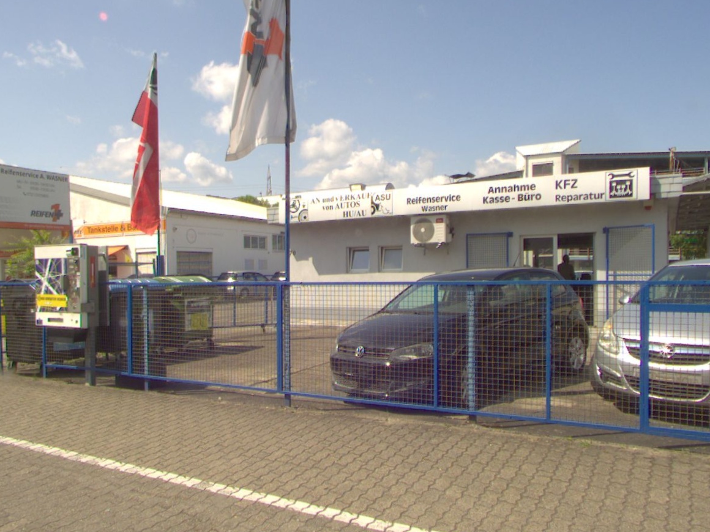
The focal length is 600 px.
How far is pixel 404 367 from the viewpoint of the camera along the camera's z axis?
19.0ft

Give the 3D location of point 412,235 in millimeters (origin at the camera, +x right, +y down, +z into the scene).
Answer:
(1389, -718, 15059)

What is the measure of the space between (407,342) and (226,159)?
2449mm

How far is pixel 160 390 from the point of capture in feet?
24.4

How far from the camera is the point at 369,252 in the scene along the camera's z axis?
17911 millimetres

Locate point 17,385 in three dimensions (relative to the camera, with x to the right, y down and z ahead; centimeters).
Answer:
(-439, 149, 746)

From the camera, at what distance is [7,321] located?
27.9ft

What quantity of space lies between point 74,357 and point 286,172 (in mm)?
5358

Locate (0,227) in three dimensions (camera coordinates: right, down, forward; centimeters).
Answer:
(-582, -62, 949)

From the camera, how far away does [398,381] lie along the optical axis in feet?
20.0

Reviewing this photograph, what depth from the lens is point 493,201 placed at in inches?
550

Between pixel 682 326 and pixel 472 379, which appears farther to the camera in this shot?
pixel 472 379

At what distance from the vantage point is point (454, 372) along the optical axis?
6.15 metres

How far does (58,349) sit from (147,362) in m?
1.74

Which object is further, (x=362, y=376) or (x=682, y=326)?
(x=362, y=376)

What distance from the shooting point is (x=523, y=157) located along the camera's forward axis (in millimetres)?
77733

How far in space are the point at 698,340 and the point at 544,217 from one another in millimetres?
9206

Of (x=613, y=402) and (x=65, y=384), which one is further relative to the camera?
(x=65, y=384)

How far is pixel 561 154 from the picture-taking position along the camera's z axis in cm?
7511

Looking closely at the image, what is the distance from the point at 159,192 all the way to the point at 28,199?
10.6ft

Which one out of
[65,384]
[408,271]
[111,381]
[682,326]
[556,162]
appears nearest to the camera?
[682,326]

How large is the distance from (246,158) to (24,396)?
12.4 feet

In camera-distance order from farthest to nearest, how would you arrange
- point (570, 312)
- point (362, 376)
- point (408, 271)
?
point (408, 271) → point (362, 376) → point (570, 312)
